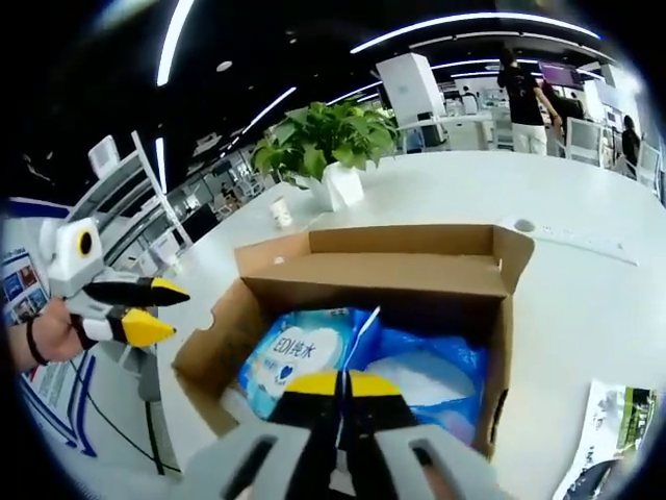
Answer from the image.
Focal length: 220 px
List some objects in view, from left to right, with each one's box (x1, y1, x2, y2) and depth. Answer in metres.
brown cardboard box: [174, 225, 533, 457]; 0.171 m
white chair: [212, 193, 234, 220]; 4.572 m
white chair: [233, 176, 263, 204]; 4.906 m
blue wet wipes pack: [238, 307, 370, 419]; 0.169 m
white chair: [248, 173, 265, 196]; 4.934 m
green potted plant: [252, 101, 396, 210]; 0.447 m
white paper cup: [270, 197, 293, 228]; 0.621 m
blue wet wipes pack: [349, 328, 488, 444]; 0.122 m
white chair: [462, 95, 479, 115]; 3.242 m
white chair: [491, 108, 513, 150]; 1.746 m

